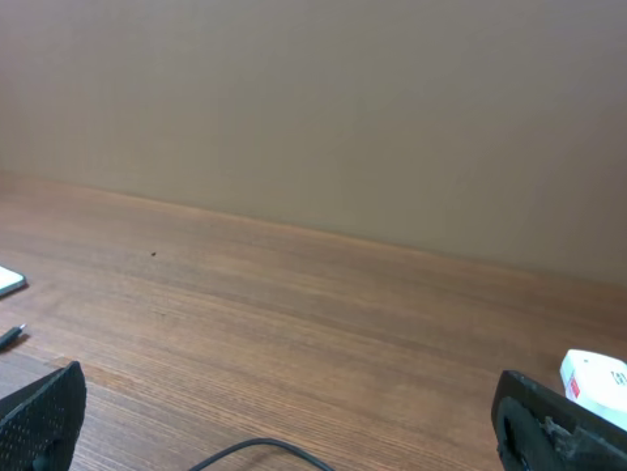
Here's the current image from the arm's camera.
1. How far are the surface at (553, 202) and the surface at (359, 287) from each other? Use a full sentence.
The surface at (553, 202) and the surface at (359, 287) sit about 276 mm from each other.
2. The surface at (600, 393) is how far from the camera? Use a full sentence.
The z-distance from the camera to the surface at (600, 393) is 308 mm.
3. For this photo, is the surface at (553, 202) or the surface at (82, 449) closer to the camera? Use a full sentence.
Of the surface at (553, 202) and the surface at (82, 449), the one in front from the camera's view is the surface at (82, 449).
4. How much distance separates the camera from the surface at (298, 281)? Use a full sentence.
Seen from the camera, the surface at (298, 281) lies at a depth of 513 mm.
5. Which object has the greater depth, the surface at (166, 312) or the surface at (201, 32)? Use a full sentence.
Between the surface at (166, 312) and the surface at (201, 32), the greater distance from the camera belongs to the surface at (201, 32).
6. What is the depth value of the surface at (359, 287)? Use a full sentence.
From the lens, the surface at (359, 287) is about 516 mm away.
